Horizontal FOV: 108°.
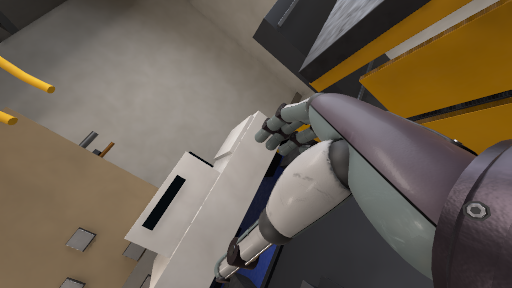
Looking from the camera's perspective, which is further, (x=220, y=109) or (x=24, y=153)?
(x=220, y=109)

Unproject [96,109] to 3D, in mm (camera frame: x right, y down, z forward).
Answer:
(-2508, -543, 2966)

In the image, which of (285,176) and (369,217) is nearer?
(369,217)

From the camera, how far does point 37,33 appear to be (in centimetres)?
283.2

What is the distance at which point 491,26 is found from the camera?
348mm

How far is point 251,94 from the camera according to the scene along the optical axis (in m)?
4.216

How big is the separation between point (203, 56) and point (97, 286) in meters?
3.842

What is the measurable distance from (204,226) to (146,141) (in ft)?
6.767

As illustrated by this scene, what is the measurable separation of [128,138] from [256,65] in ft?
9.975

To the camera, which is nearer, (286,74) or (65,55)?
(65,55)

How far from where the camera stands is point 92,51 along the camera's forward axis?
10.129ft

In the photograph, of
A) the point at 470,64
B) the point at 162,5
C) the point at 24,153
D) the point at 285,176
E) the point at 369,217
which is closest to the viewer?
the point at 369,217

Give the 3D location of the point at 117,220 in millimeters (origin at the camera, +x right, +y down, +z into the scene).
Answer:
(-1507, 832, 2052)

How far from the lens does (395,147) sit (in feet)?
0.202

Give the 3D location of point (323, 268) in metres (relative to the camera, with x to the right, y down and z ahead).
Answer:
(0.250, 0.460, 0.697)

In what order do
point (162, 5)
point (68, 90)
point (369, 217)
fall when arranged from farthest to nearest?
point (162, 5) → point (68, 90) → point (369, 217)

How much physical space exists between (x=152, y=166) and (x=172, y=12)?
3.087 meters

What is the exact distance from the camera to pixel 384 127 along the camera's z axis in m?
0.070

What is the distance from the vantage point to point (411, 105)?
0.550 meters

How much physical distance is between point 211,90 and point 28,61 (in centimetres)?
263.4

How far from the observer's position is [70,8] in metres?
3.069

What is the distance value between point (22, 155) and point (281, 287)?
8.683 ft

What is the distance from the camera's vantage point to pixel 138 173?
3044 millimetres
